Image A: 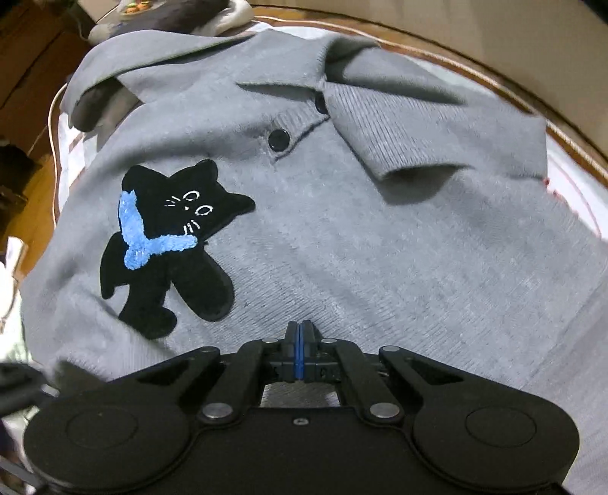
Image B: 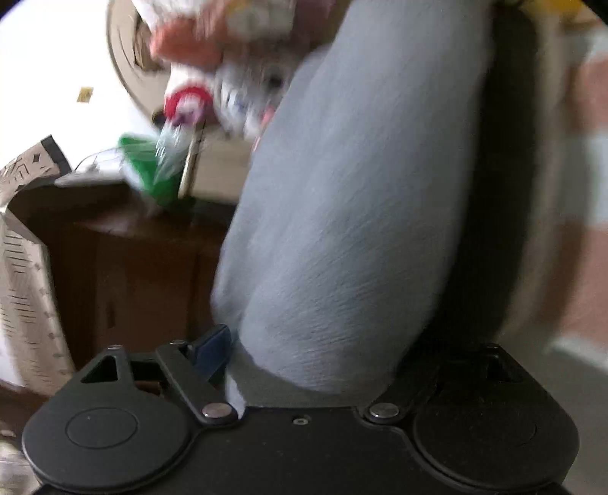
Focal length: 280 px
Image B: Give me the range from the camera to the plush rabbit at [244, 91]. approx. 39 cm
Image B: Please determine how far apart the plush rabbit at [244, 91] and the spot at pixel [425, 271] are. approx. 43 cm
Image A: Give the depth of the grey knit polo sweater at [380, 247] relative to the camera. approx. 17 cm
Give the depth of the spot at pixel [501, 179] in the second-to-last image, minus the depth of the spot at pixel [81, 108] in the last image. -59 cm
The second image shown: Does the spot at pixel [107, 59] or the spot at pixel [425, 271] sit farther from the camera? the spot at pixel [107, 59]
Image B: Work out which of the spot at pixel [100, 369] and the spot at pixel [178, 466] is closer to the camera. the spot at pixel [178, 466]
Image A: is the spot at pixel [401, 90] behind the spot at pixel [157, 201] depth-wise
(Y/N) N
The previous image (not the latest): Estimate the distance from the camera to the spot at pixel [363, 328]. approx. 16 cm
